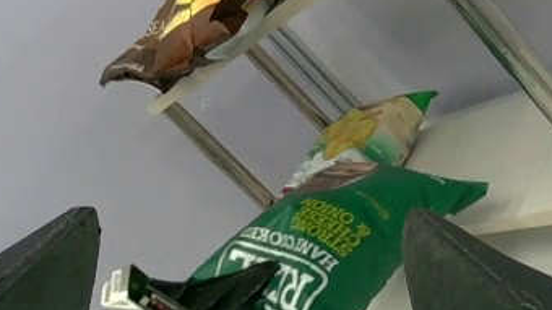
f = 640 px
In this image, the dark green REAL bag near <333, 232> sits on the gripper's right.
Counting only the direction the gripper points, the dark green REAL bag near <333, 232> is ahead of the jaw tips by 0.205m.
